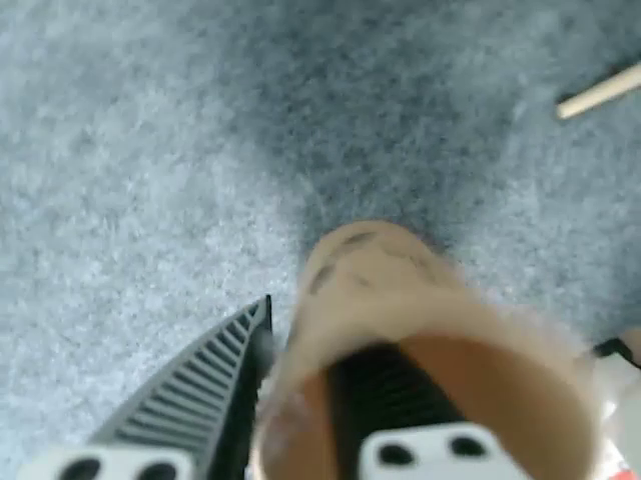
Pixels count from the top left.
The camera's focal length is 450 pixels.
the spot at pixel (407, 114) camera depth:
14.8 centimetres
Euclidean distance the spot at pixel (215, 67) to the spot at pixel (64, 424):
17.2 centimetres
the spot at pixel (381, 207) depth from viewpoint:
16.2 centimetres
